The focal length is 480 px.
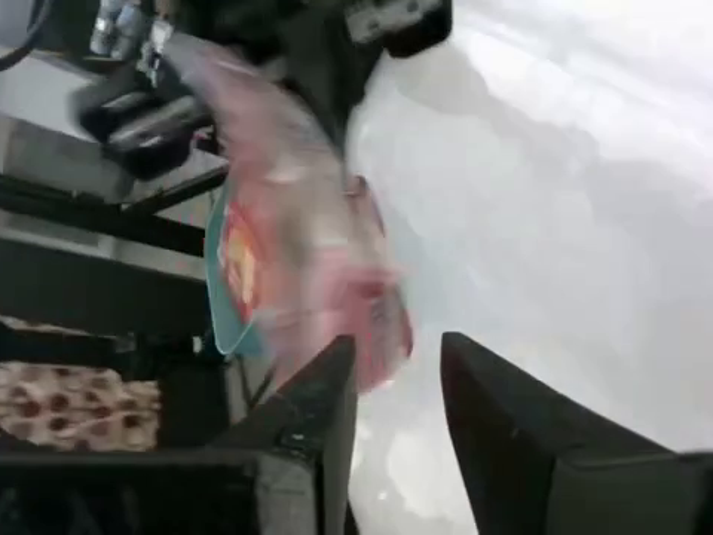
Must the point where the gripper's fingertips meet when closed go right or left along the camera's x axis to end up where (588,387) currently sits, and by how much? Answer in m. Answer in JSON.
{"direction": "right", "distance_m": 0.139}

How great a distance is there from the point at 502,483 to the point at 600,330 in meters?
0.27

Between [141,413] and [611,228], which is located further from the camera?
[141,413]

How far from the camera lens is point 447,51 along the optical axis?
1.648ft

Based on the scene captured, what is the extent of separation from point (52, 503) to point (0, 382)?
8.825 ft

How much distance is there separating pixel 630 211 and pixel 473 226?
132 millimetres

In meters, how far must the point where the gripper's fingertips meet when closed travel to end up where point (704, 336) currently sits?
0.23

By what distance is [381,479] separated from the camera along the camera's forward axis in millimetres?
441

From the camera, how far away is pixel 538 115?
385 mm

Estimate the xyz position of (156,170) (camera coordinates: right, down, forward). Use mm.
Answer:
(-104, -50, 247)

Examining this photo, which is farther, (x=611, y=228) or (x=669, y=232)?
(x=611, y=228)

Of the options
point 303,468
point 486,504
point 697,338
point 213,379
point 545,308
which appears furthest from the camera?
point 213,379

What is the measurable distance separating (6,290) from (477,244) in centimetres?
289.3

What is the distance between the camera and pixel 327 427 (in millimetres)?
64

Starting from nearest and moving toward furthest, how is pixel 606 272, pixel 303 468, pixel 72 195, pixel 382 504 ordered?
pixel 303 468 → pixel 606 272 → pixel 382 504 → pixel 72 195

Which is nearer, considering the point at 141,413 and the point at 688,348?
the point at 688,348

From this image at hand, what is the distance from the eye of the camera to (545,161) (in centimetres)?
37.0

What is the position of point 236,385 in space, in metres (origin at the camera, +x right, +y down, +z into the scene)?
(-0.732, 0.723, 2.921)

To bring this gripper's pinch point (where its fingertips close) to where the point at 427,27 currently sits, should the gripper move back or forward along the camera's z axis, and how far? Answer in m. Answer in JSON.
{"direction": "forward", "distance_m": 0.137}

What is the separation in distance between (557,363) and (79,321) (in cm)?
283.8

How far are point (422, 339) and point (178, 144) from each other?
10.91 inches

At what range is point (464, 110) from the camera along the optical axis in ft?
1.51

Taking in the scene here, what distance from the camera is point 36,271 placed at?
271.1cm

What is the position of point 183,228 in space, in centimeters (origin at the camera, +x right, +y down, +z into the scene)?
(-24.7, -5.6, 68.1)

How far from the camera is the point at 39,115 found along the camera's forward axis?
13.210 ft

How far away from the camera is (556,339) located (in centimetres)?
33.1

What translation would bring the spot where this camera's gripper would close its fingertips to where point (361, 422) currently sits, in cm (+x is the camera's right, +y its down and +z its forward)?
(-0.4, 13.7, 37.2)
